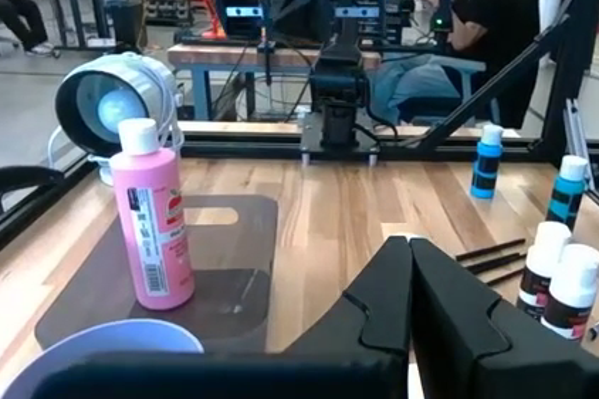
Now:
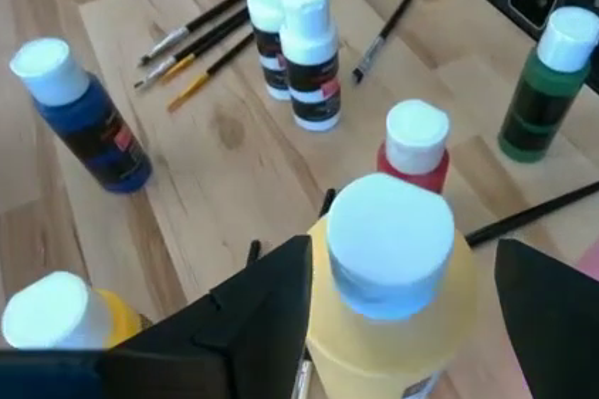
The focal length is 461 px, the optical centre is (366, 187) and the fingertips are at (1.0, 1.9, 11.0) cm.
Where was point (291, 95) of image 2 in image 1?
[544, 325]
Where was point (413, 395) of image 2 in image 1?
out of view
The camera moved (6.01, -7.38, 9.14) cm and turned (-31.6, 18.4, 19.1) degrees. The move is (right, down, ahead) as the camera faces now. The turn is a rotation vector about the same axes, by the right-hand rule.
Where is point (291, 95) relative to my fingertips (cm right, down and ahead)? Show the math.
In image 1: (544, 325)
Lens distortion: small
Without the rotation = (544, 325) rotated by (31.6, -18.4, -19.1) degrees = (379, 27)
Disparity in x = 379 - 291 = 88 px
Pixels from centre = 379 - 366 = 13 px
Depth = (focal length * move right - pixels from centre * move ahead) / disparity = (461 * 6.01 - 13 * 9.14) / 88 = (2770.61 - 118.82) / 88 = 2651.79 / 88 = 30.1 cm
Right of the camera = (x - centre x) * depth / focal length = (291 - 366) * 30.1 / 461 = -4.9 cm
Down from the camera = (y - centre y) * depth / focal length = (95 - 187) * 30.1 / 461 = -6.0 cm
Offset = (right, down, depth) - fingertips = (-4.9, -6.0, 30.1) - (1.0, 1.9, 11.0) = (-5.9, -7.9, 19.1) cm
Would closing now pinch that exact spot? no
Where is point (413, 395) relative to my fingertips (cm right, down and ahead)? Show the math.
In image 1: out of view, so can't triangulate
Estimated depth: about 14.7 cm
Right of the camera = (x - centre x) * depth / focal length = (413 - 366) * 14.7 / 461 = 1.5 cm
Down from the camera = (y - centre y) * depth / focal length = (395 - 187) * 14.7 / 461 = 6.6 cm
Offset = (right, down, depth) - fingertips = (1.5, 6.6, 14.7) - (1.0, 1.9, 11.0) = (0.5, 4.7, 3.7) cm
Would closing now pinch that exact spot? no
